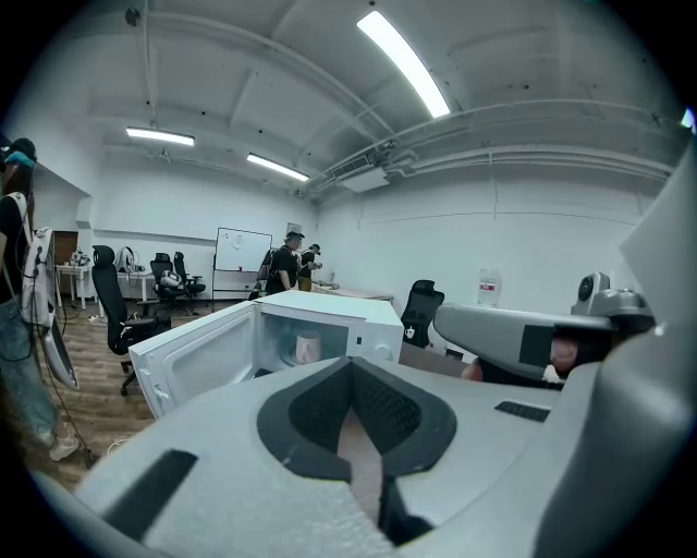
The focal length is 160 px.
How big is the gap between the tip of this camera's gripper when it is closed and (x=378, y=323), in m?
0.304

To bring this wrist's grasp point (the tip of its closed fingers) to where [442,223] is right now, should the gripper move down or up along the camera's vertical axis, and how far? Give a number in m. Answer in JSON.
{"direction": "up", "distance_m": 0.909}

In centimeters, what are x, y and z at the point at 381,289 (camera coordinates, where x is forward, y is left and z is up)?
(314.7, -63.1, -24.8)

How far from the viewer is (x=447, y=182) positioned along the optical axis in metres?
2.328

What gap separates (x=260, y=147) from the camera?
234.6 centimetres

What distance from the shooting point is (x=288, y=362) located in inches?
19.95

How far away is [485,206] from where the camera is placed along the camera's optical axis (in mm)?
1926

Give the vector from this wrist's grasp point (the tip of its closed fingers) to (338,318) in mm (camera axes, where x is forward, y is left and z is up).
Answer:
(328, 38, -61)

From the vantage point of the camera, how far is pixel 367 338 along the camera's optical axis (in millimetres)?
410

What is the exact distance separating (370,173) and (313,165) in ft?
4.567

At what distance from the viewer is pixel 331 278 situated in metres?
4.201

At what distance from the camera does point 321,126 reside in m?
2.211

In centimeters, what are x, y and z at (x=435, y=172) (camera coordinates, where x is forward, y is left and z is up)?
(247.0, -154.0, 186.5)

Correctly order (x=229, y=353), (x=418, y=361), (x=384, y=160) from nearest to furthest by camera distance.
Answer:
(x=229, y=353), (x=418, y=361), (x=384, y=160)

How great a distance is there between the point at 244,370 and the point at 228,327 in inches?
6.85

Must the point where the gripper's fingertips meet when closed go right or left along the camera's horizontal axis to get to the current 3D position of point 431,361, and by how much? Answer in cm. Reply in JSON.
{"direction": "right", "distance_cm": 38.0}

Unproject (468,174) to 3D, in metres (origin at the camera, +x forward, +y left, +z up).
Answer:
(2.064, -1.934, 1.647)

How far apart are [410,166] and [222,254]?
3.889m

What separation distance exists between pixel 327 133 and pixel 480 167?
259.6 cm

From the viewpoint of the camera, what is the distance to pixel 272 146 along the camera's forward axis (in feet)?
8.156

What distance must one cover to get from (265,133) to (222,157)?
3.746 ft

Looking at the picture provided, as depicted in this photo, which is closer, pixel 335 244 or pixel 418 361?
pixel 418 361

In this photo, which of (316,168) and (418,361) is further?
(316,168)

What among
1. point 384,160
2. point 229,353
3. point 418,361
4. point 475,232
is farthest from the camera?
point 384,160

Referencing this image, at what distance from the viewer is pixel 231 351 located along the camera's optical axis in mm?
352

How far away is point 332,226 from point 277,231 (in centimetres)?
149.4
